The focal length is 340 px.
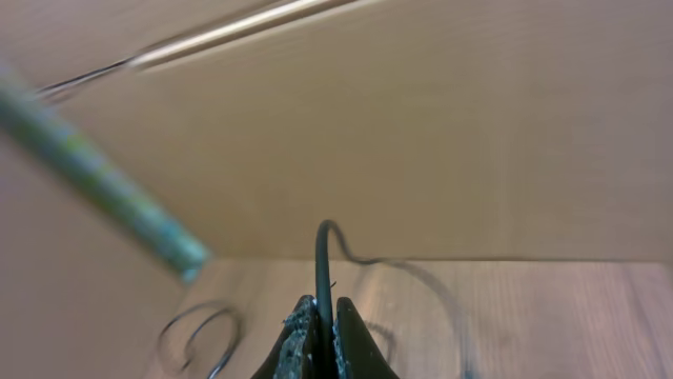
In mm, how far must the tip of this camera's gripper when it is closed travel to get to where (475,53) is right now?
279

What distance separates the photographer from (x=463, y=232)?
0.49 meters

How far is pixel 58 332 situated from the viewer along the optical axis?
49.3 centimetres

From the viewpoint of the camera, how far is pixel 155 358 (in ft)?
2.04

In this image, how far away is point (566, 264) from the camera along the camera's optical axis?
1.572ft

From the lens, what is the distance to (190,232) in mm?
695

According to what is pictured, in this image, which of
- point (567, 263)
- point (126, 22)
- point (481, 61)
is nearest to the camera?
point (481, 61)

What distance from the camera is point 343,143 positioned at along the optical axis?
0.41m

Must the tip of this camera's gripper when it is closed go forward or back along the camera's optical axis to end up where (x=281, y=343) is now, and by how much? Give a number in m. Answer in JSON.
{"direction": "back", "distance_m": 0.030}

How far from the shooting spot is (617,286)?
43.9cm

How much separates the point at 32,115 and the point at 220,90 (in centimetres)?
32.3

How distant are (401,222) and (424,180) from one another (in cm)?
10.0

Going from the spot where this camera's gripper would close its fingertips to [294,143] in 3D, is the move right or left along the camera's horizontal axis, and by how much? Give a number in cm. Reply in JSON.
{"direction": "left", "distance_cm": 4.8}

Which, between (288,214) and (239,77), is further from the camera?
(288,214)

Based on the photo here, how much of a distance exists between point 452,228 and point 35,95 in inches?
24.02

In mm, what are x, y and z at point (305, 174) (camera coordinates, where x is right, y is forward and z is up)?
(-38, 468, 19)

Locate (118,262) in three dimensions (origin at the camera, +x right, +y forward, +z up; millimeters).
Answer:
(-370, 582, -129)

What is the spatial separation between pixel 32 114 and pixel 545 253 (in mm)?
765

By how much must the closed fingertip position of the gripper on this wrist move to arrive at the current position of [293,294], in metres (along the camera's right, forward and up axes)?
(-0.071, 0.520, -0.157)

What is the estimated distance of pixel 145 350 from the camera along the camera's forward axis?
0.61 meters

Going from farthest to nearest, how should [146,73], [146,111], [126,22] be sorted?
[146,111], [146,73], [126,22]

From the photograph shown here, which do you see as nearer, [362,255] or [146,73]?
[146,73]

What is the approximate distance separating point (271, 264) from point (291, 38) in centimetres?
47.4

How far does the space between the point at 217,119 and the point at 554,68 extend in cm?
36.0

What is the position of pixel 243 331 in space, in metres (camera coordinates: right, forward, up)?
(-0.159, 0.602, -0.254)

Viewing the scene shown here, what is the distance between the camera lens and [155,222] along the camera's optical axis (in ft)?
2.17
